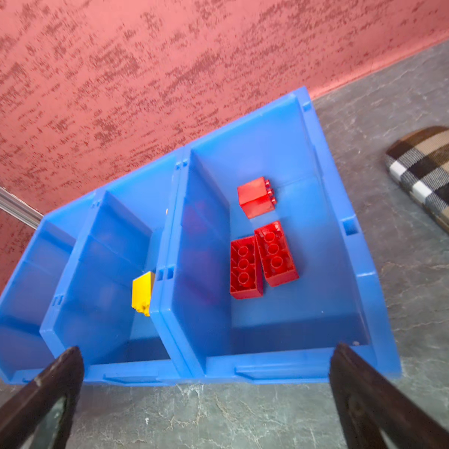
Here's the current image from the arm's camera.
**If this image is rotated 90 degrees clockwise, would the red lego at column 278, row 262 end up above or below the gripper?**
Below.

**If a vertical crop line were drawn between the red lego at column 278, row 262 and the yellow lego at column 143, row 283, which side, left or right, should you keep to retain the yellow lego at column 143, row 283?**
Left.

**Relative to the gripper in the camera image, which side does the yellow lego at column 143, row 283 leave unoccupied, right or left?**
Right.

